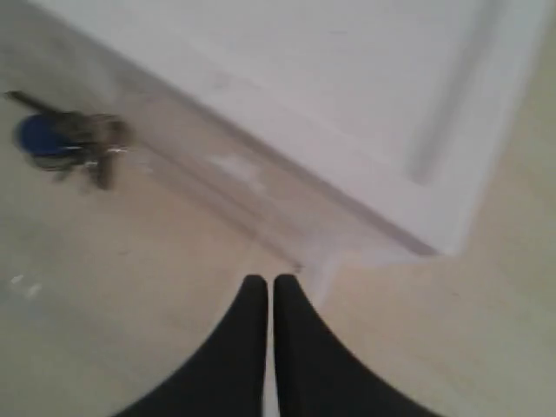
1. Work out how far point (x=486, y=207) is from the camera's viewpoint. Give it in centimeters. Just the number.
43.9
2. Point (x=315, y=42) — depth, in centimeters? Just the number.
18.6
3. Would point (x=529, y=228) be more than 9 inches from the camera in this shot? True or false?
true
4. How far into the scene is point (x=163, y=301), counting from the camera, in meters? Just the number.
0.369
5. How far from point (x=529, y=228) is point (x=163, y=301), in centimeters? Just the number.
36.6
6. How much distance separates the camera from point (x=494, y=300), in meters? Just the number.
0.416
